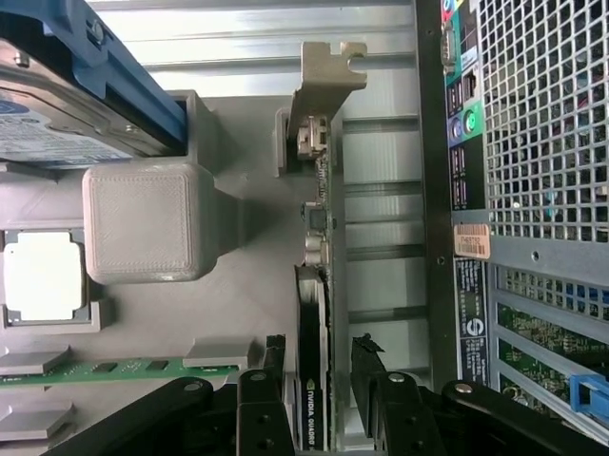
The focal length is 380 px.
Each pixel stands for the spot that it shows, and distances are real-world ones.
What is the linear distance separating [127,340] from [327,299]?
14.3 centimetres

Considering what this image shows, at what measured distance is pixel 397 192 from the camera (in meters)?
0.236

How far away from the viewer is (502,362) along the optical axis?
21.1 cm

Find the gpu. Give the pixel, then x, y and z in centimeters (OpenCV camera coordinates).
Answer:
(312, 389), at (0.4, 6.6, 15.6)

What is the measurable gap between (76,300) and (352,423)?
0.596 ft

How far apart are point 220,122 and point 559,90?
17.1cm

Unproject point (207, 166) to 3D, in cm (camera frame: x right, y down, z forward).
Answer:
(-5.3, -3.6, 20.6)

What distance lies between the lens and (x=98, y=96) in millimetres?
107

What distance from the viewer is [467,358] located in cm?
22.3

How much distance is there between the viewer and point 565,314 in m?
0.148

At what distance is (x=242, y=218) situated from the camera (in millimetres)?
228

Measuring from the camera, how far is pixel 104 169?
0.284 feet

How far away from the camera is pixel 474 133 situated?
0.616ft

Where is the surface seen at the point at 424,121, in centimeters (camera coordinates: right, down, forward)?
(7.0, -6.5, 21.7)

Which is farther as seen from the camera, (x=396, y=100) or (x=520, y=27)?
(x=396, y=100)

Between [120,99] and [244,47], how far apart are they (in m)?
0.134

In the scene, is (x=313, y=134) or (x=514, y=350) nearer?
(x=313, y=134)

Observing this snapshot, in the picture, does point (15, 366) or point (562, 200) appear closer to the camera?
point (562, 200)
